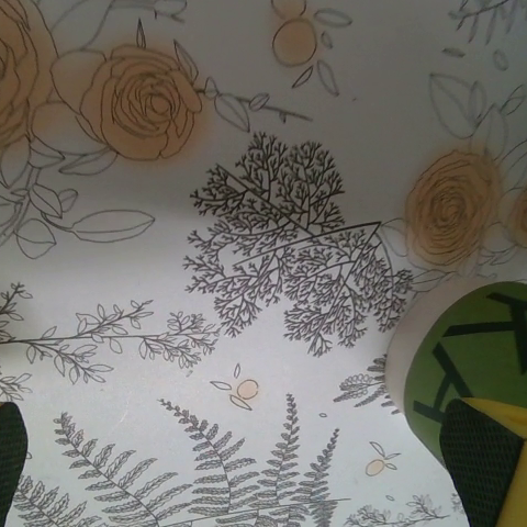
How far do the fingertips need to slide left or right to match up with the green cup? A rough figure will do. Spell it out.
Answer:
Right by eight centimetres
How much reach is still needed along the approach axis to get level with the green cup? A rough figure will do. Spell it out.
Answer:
Three centimetres
